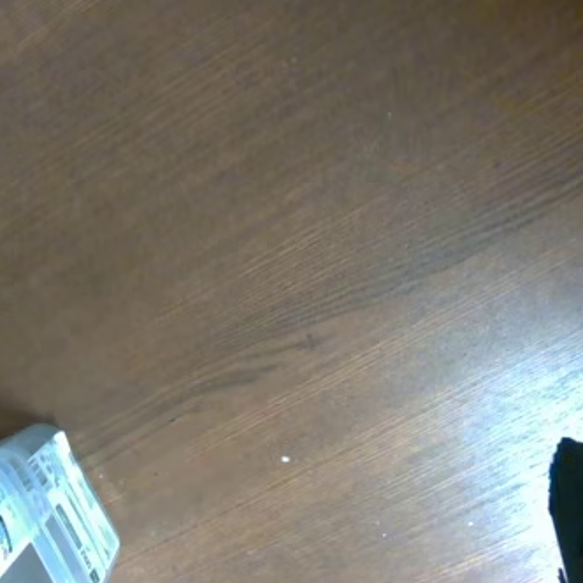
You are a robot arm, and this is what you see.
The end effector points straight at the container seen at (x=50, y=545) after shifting 10.4 cm to the left and 20.1 cm down.
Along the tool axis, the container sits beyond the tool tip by 15.3 cm.
